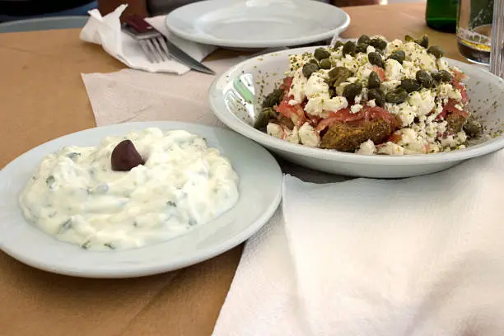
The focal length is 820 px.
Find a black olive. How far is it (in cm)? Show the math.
Pixel: (125, 156)
Edges: (111, 164), (137, 151)
Apparent size = sqrt((137 - 111)**2 + (164 - 151)**2) = 29 px
Real size ~ 2.1 cm
Depth = focal length * real size / apparent size = 820 * 2.1 / 29 = 59.4 cm
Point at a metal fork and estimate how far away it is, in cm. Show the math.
Pixel: (147, 39)
Edges: (127, 16), (166, 60)
Apparent size = sqrt((166 - 127)**2 + (60 - 16)**2) = 59 px
Real size ~ 7.2 cm
Depth = focal length * real size / apparent size = 820 * 7.2 / 59 = 100.1 cm
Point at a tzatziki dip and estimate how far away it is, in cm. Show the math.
Pixel: (129, 193)
Edges: (21, 205), (236, 177)
Apparent size = sqrt((236 - 21)**2 + (205 - 177)**2) = 217 px
Real size ~ 15.8 cm
Depth = focal length * real size / apparent size = 820 * 15.8 / 217 = 59.7 cm
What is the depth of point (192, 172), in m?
0.614
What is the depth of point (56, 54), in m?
0.998
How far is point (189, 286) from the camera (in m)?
0.583
